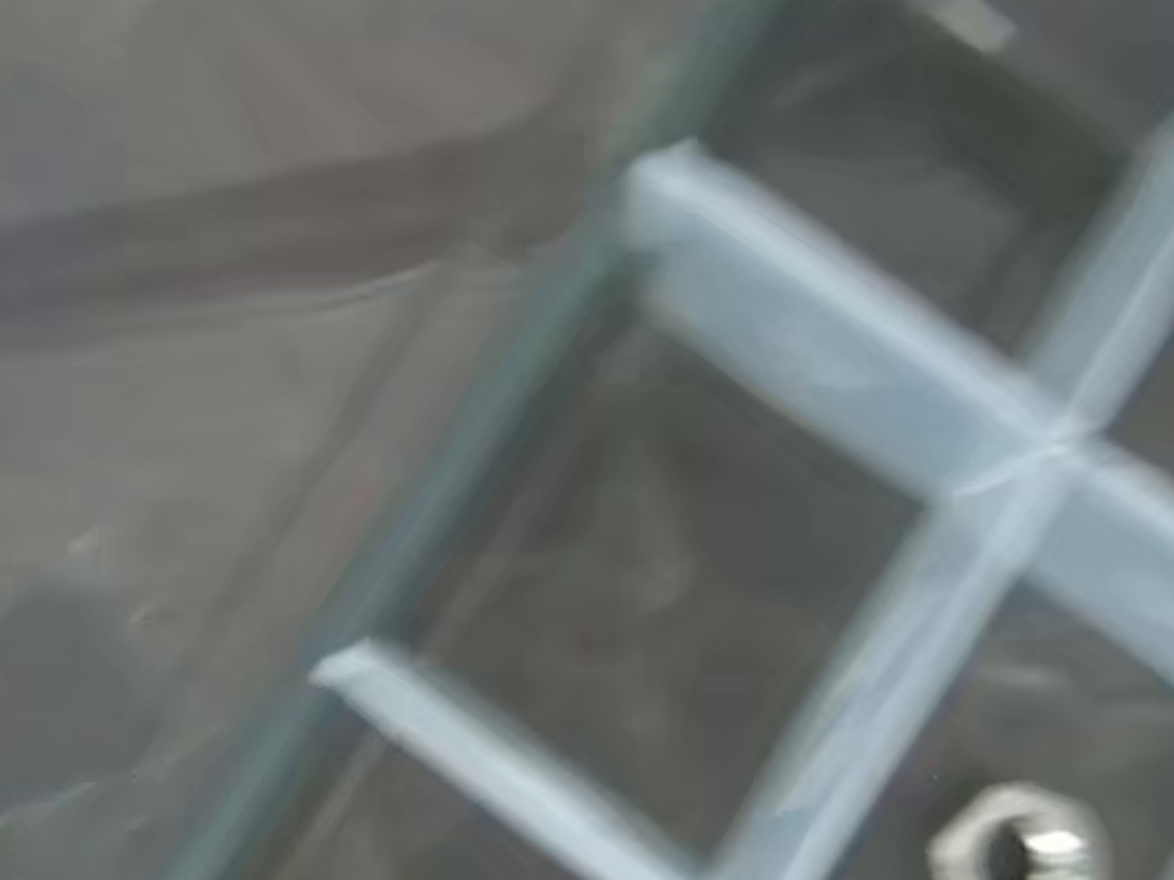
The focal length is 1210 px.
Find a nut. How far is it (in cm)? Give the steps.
Location: (1014, 859)
Endpoints: (929, 868), (1107, 868)
Apparent span = 1107 − 929 = 178 px
Physical span ≈ 3.1 cm
Distance = focal length × physical span ÷ apparent span = 1210 × 3.1 ÷ 178 = 21.1 cm
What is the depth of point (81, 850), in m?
0.208
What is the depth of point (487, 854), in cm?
20.6
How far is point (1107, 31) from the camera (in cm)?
20.3
